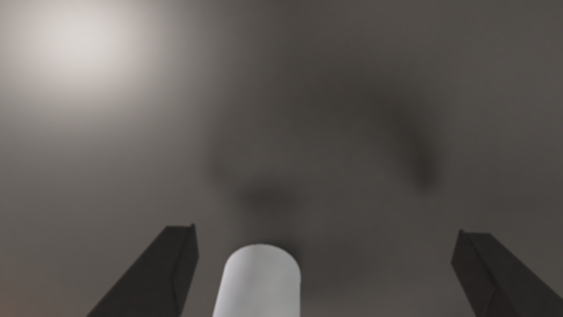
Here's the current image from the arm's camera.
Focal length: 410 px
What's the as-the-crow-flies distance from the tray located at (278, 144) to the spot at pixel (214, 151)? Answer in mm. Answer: That's roughly 21 mm.
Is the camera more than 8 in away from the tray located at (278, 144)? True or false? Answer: False.
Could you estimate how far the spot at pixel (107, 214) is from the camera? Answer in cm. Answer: Roughly 14.6 cm from the viewpoint.
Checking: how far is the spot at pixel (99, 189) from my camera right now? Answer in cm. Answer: About 14.1 cm from the camera.
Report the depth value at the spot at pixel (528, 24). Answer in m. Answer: 0.112 m from the camera.
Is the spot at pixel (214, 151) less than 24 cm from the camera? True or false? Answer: True.
